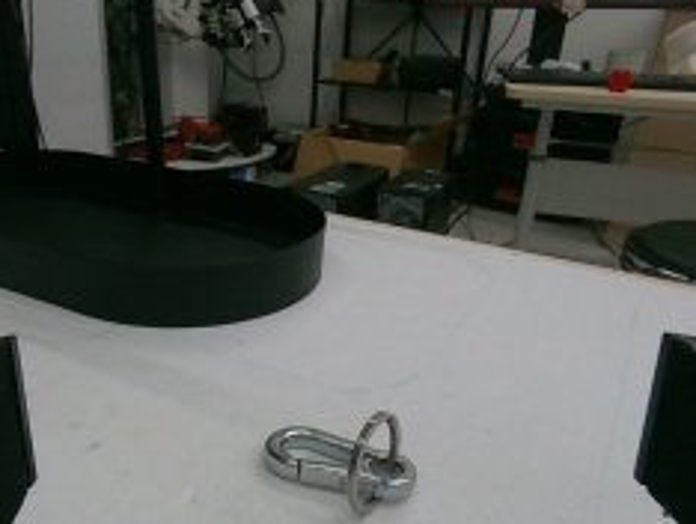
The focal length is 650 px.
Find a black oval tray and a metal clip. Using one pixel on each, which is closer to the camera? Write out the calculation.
Black oval tray: at (135, 242), depth ≈ 39.1 cm
Metal clip: at (364, 471), depth ≈ 19.7 cm
Comparison: 19.7 < 39.1
Closer: metal clip
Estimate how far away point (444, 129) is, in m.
2.62
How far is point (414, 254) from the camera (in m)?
0.39
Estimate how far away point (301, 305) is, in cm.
31.9
